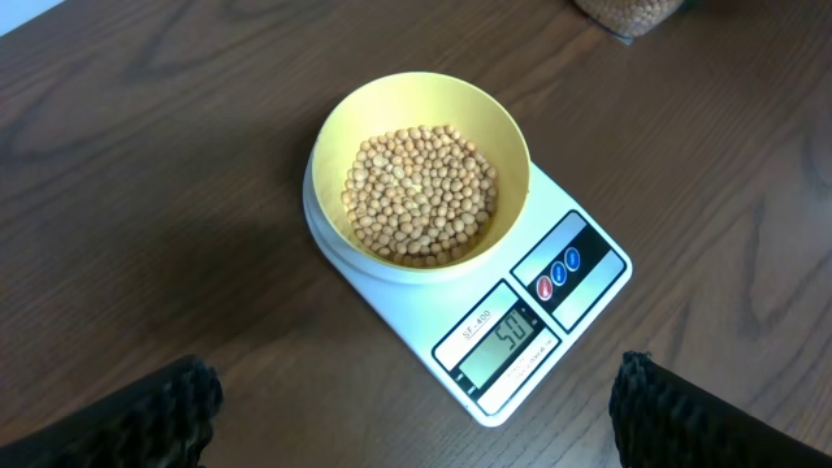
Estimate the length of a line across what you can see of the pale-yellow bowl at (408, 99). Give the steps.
Actual span ≈ 12.1 cm
Edge pixels: (325, 123), (516, 219)
Span in the image = √((516 − 325)² + (219 − 123)²) = 214 px
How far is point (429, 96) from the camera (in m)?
0.265
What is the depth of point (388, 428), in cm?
26.4
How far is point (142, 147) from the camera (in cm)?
31.8
